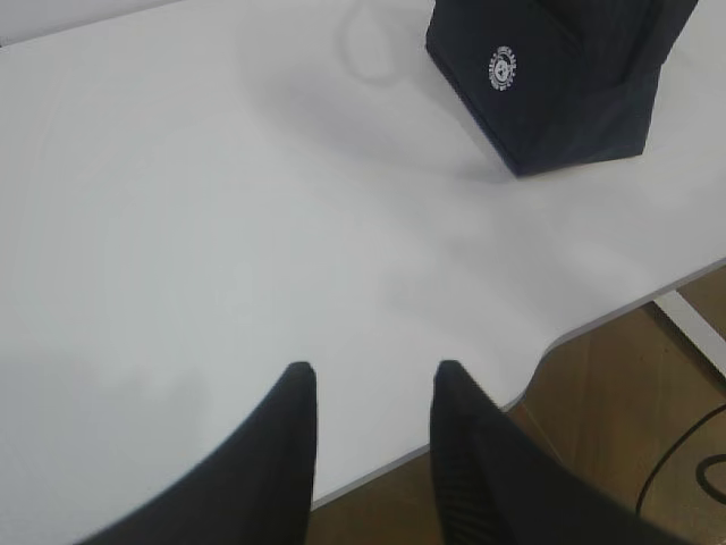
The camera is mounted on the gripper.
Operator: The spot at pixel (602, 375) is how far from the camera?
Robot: Approx. 116.8 centimeters
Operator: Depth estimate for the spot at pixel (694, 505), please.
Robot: Approx. 101.7 centimeters
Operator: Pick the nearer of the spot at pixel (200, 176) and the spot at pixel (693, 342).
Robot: The spot at pixel (200, 176)
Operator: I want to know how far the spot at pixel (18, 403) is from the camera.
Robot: Approx. 34.6 centimeters
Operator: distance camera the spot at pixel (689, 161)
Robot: Approx. 49.5 centimeters
